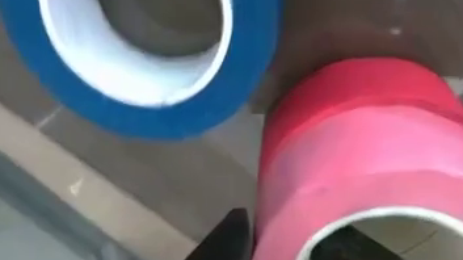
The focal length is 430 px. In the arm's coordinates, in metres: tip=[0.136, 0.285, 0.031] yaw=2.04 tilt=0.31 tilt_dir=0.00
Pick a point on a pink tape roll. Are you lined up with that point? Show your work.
Pink tape roll: pixel (384, 162)
Where the gripper would land: (289, 233)
Gap right in the picture ~ 0.016 m
Gap up in the picture ~ 0.032 m
Picture right, in the arm's axes = (cos(yaw), sin(yaw)) = (cos(2.04), sin(2.04)) = (-0.452, 0.892)
Picture up, in the arm's axes = (-sin(yaw), cos(yaw)) = (-0.892, -0.452)
Move = gap right * picture right + gap up * picture up = 0.016 * (-0.452, 0.892) + 0.032 * (-0.892, -0.452) = (-0.036, 0.000) m
Target = tip + move = (0.136, 0.285) + (-0.036, 0.000) = (0.100, 0.285) m
Length of the move = sqrt((-0.036)**2 + 0.000**2) = 0.036 m
Lined up (within 0.02 m)? 0.036 >= 0.02, so no
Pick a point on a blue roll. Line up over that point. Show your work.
Blue roll: pixel (151, 96)
Where the gripper would land: (289, 233)
Gap right in the picture ~ -0.036 m
Gap up in the picture ~ 0.032 m
Picture right, in the arm's axes = (cos(yaw), sin(yaw)) = (cos(2.04), sin(2.04)) = (-0.452, 0.892)
Picture up, in the arm's axes = (-sin(yaw), cos(yaw)) = (-0.892, -0.452)
Move = gap right * picture right + gap up * picture up = -0.036 * (-0.452, 0.892) + 0.032 * (-0.892, -0.452) = (-0.012, -0.047) m
Target = tip + move = (0.136, 0.285) + (-0.012, -0.047) = (0.124, 0.238) m
Length of the move = sqrt((-0.012)**2 + (-0.047)**2) = 0.049 m
Lined up before the move (within 0.02 m)? 0.049 >= 0.02, so no
